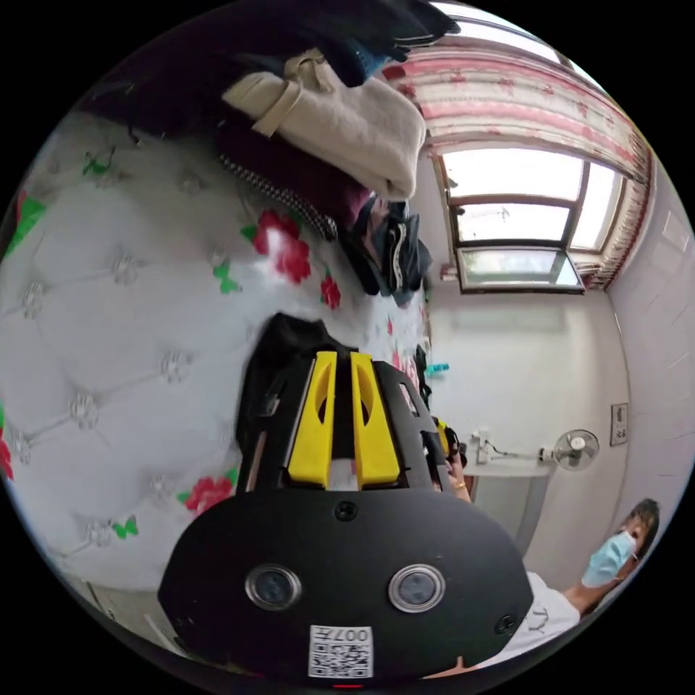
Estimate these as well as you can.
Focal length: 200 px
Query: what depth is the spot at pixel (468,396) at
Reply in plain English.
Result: The camera is 1.7 m from the spot at pixel (468,396).
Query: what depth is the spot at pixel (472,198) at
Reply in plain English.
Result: The camera is 1.3 m from the spot at pixel (472,198).
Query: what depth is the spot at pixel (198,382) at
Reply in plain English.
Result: The camera is 0.2 m from the spot at pixel (198,382).
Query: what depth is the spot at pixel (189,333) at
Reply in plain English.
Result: The camera is 0.2 m from the spot at pixel (189,333).
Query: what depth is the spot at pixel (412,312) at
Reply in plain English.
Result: The camera is 1.3 m from the spot at pixel (412,312).
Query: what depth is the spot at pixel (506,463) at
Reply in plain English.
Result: The camera is 1.4 m from the spot at pixel (506,463).
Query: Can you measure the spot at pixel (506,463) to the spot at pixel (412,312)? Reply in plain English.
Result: Approximately 1.6 m.
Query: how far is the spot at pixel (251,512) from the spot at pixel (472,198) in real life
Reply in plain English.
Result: Straight line: 2.1 m.
